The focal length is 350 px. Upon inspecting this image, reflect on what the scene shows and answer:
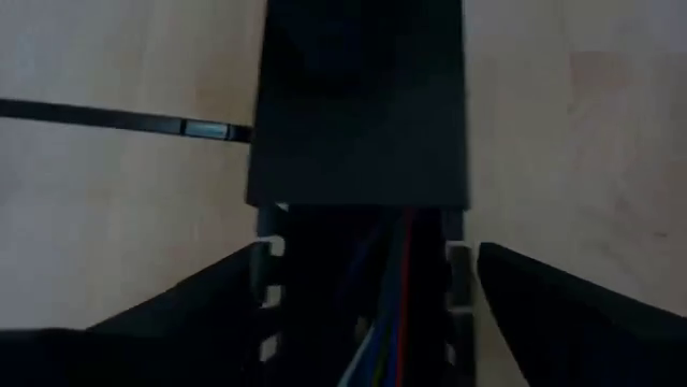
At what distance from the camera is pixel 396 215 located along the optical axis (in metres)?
0.11

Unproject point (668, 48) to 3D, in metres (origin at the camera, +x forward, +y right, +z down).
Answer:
(0.126, 0.118, -0.054)

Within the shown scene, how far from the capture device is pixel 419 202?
0.09 metres

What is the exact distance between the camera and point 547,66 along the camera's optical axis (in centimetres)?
12.9

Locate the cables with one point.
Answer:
(392, 321)

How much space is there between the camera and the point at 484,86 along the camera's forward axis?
13.0 centimetres

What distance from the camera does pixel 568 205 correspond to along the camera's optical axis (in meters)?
0.12

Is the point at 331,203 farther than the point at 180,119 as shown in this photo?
No

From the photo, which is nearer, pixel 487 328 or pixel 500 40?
pixel 487 328

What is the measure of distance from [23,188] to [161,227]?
2.53 inches

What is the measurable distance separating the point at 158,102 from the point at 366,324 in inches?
4.70

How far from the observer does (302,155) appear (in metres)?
0.09

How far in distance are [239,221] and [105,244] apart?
0.174 feet

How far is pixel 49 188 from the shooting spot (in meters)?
0.14

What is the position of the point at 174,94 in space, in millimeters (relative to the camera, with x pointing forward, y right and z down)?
(142, -71, -42)

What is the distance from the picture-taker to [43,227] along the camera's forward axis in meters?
0.13

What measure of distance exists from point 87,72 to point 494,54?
17.0 cm
